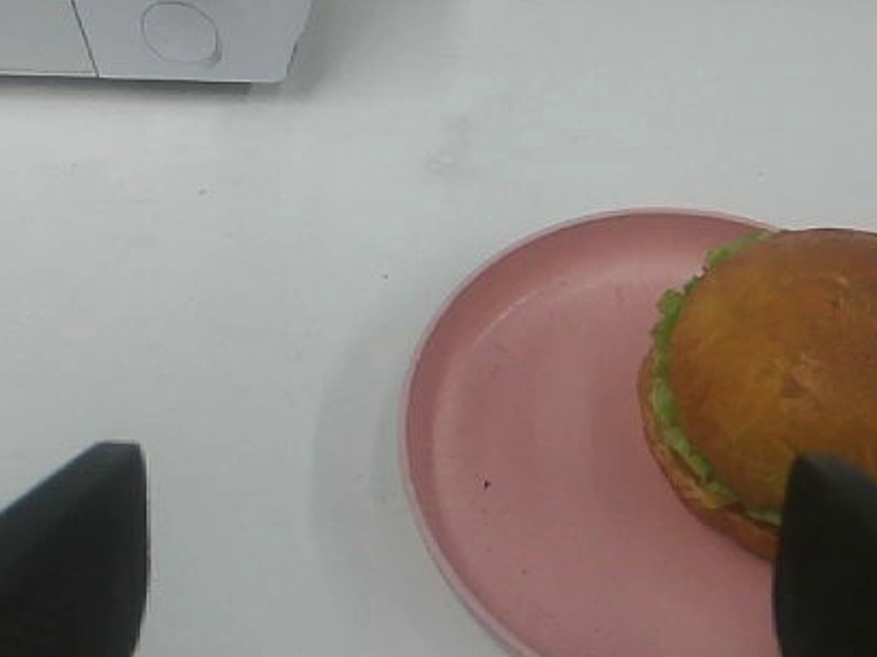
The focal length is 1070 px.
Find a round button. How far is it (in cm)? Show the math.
Pixel: (179, 31)
Edges: (143, 33), (216, 33)
Size in pixels = 216 - 143 = 73 px
True size ≈ 3.5 cm
Distance from the camera = focal length × true size / size in pixels = 1070 × 3.5 / 73 = 51.3 cm
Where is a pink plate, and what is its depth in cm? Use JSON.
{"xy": [557, 530], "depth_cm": 38.4}
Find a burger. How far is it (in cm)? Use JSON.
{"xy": [841, 343], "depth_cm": 32.0}
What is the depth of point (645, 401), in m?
0.395
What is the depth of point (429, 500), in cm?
38.8
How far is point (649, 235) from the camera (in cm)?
45.5
